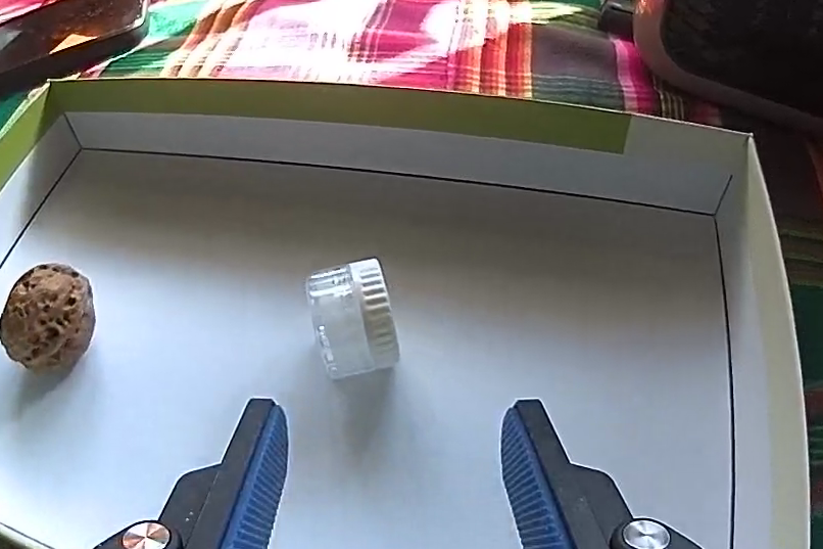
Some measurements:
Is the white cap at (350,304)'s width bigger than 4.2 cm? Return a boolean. false
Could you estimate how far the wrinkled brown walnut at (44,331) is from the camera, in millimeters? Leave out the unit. 153
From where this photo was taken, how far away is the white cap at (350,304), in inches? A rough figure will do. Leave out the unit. 6
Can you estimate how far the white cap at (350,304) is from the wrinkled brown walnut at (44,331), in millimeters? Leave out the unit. 86
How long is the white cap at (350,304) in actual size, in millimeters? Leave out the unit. 26
